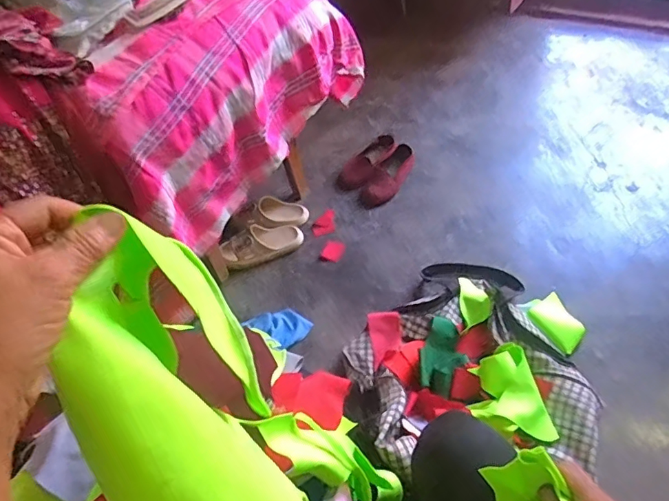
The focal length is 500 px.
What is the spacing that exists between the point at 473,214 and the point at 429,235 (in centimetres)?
14.5

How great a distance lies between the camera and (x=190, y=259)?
1.182ft

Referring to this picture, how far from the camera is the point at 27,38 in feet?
2.58

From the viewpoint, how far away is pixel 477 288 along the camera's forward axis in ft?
3.73

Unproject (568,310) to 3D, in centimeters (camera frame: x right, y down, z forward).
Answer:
(53.0, 13.6, 112.5)

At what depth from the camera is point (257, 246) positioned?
1.30 metres

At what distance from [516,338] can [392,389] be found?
0.29 metres

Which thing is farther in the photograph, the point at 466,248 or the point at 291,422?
the point at 466,248

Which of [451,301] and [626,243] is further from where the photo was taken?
[626,243]

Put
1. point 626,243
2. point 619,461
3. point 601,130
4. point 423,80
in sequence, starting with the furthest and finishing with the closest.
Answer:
point 423,80
point 601,130
point 626,243
point 619,461

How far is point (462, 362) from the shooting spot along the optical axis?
1012mm

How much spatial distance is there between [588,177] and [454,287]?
25.09 inches

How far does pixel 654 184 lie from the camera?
1.36 metres

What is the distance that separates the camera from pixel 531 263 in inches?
48.20

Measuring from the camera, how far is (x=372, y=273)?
1.25 meters

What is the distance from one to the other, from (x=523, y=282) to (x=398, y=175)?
0.49 m

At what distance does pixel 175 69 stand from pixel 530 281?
2.968 ft

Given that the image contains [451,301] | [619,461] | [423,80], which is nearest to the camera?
[619,461]

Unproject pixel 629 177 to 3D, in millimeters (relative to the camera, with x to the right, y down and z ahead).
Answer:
(816, -201, 1378)

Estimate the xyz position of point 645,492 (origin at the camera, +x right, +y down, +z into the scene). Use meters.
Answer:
(0.548, 0.426, 0.877)

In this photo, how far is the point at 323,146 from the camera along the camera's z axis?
5.313 feet

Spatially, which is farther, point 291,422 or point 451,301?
point 451,301

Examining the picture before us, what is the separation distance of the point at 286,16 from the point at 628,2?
1898 millimetres
